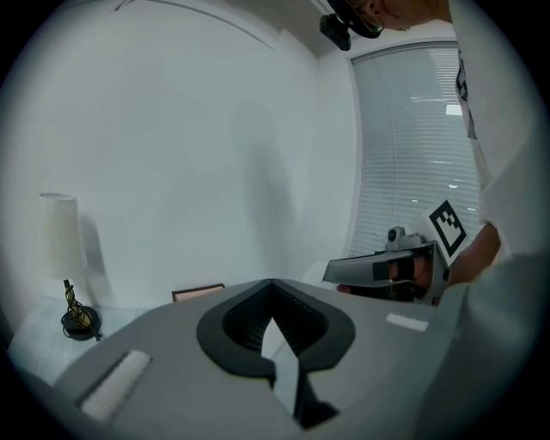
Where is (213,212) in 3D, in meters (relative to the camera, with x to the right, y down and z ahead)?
(-0.215, -0.023, 0.427)

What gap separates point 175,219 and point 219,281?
0.953ft

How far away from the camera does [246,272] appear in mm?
551

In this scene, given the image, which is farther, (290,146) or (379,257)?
(290,146)

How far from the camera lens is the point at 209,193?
1.340 ft

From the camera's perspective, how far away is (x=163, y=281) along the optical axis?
1.080 feet

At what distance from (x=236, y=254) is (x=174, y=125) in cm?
51.5

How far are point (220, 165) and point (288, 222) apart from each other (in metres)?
0.43

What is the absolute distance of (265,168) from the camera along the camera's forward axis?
0.55m

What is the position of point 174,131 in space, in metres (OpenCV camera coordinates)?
(-0.311, -0.271, 0.296)

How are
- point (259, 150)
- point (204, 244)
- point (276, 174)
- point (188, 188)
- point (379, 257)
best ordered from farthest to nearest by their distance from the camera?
point (276, 174) → point (259, 150) → point (204, 244) → point (188, 188) → point (379, 257)

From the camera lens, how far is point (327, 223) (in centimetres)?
62.9

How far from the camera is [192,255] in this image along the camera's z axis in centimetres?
39.3

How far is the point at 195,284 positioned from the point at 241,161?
0.49m

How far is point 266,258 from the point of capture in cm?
62.2

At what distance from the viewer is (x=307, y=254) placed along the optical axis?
695 mm

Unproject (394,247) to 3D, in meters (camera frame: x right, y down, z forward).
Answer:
(0.159, 0.039, 0.136)

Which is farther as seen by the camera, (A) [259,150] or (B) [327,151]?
(B) [327,151]

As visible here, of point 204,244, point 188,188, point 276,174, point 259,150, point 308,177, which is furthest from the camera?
point 308,177

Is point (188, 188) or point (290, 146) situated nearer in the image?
point (188, 188)

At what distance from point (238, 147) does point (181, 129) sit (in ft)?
0.69

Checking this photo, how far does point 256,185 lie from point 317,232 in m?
0.39

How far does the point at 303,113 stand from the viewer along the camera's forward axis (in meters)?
0.66
